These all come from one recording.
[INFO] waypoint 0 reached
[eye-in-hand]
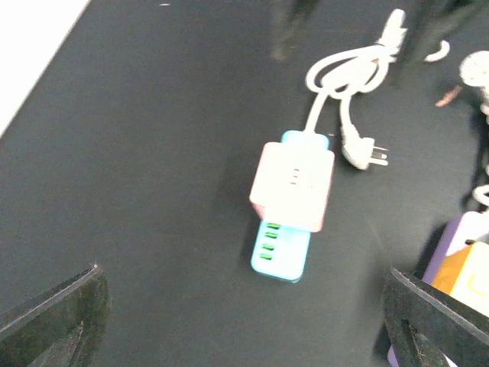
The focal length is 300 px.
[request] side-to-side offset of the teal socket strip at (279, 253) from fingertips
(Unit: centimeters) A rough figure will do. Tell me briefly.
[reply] Approximately 3 centimetres to the right.
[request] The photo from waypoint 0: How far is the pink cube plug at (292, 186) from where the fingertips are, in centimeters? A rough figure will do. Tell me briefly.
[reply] It's 16 centimetres.
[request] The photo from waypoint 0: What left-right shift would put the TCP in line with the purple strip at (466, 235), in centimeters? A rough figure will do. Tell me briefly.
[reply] 20 centimetres to the right or so.
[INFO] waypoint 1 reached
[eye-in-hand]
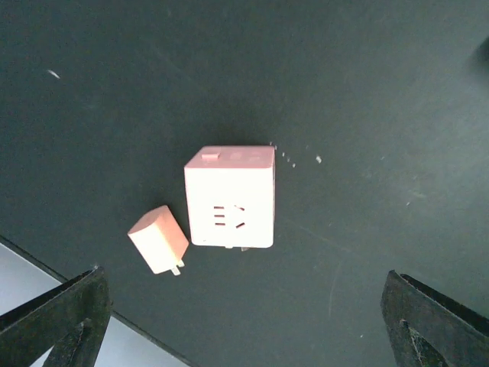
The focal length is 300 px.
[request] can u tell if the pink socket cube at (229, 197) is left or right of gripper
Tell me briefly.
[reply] Left, no doubt.
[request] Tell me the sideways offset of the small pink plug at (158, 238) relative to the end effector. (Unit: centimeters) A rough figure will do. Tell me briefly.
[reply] That's 7 centimetres to the left.
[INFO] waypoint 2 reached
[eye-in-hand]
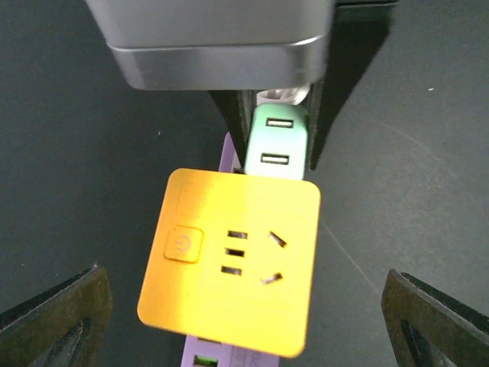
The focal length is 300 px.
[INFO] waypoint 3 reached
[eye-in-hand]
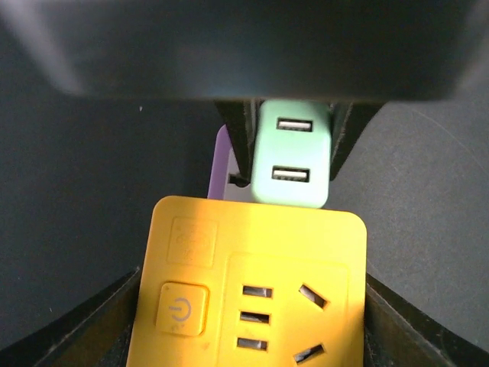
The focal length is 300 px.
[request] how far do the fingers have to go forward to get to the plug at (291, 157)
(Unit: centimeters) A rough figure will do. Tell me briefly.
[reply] The plug at (291, 157) is 2 centimetres ahead.
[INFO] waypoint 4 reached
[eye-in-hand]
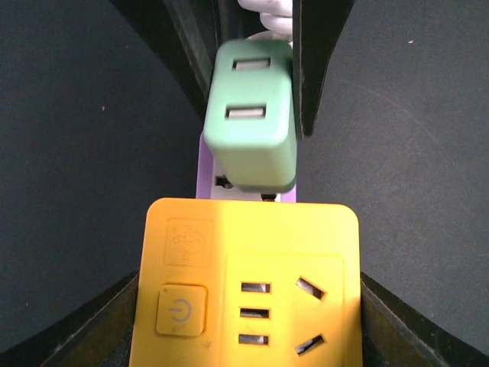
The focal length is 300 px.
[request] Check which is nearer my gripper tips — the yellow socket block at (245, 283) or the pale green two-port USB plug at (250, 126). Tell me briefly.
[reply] The yellow socket block sits closer.
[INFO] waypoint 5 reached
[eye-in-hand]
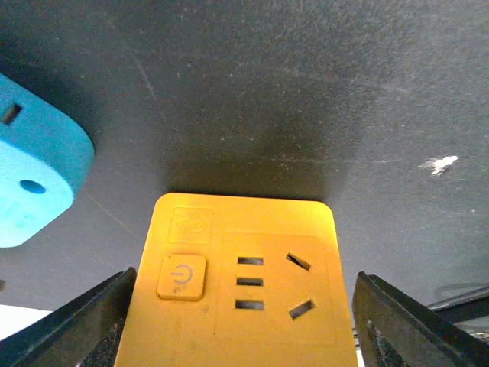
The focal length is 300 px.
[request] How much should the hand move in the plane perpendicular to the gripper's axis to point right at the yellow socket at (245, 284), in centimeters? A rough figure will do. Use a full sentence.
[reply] 0 centimetres to the left and 1 centimetre up should do it.
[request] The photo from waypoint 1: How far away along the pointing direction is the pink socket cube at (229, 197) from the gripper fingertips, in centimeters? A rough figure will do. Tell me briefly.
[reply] 10 centimetres forward.
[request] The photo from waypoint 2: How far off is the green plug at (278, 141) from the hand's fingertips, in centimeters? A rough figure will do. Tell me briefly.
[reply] I'd put it at 7 centimetres.
